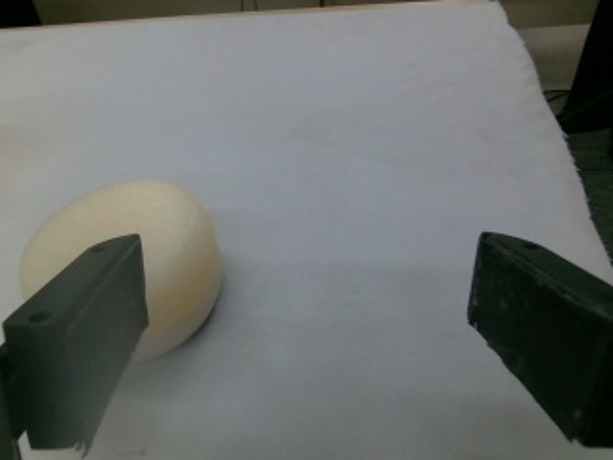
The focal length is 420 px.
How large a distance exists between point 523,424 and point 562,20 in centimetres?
161.0

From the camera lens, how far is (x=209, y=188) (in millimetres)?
208

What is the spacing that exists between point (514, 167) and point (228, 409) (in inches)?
6.47

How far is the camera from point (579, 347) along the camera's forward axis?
0.070 metres

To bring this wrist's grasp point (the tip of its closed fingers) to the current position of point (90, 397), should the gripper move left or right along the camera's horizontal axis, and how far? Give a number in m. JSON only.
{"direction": "left", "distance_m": 0.035}

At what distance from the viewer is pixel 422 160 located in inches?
8.32

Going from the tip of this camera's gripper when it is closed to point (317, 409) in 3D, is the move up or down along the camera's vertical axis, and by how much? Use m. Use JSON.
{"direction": "down", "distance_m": 0.048}

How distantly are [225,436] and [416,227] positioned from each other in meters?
0.110

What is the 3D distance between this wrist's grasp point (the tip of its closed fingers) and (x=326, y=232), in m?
0.068

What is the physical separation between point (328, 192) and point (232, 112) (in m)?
0.104

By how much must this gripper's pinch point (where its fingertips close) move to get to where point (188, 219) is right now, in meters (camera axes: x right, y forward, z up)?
(-0.039, 0.026, 0.010)

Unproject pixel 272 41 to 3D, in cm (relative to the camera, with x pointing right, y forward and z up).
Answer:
(-2.8, 34.1, 15.6)

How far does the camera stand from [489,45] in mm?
299

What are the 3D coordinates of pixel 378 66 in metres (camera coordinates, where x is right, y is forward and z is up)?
(0.049, 0.291, 0.113)

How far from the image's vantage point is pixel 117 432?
4.89 inches

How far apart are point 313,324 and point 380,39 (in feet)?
0.845

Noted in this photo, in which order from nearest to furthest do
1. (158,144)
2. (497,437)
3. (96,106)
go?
(497,437), (158,144), (96,106)

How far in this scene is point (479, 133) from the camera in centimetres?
22.4

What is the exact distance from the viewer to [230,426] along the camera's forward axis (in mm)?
124

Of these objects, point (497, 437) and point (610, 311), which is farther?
point (497, 437)

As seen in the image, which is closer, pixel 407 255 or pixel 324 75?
pixel 407 255

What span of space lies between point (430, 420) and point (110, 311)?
0.096 m

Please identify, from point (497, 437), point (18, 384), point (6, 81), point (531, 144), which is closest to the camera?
point (18, 384)

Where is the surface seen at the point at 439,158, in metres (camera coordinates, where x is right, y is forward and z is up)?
(0.065, 0.212, 0.036)

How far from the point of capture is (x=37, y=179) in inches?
8.97

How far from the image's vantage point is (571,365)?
0.072m

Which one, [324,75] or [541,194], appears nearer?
[541,194]
